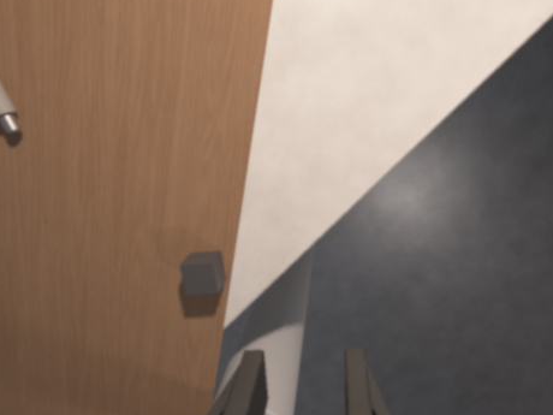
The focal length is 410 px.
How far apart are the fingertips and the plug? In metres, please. 0.337 meters
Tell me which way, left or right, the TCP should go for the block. left
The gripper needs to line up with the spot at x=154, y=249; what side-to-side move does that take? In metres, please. left: 0.153 meters
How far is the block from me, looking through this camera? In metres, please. 0.344 meters
